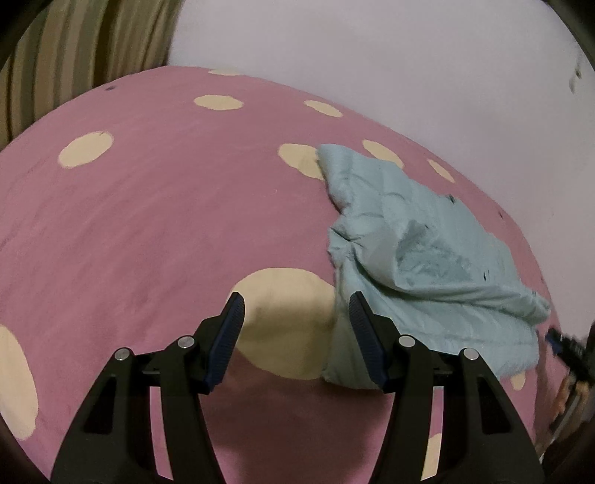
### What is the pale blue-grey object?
It is a piece of soft fabric, loosely folded.

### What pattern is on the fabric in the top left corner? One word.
Stripes

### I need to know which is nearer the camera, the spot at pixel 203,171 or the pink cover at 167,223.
The pink cover at 167,223.

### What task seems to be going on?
A piece of fabric seems to be getting folded or arranged.

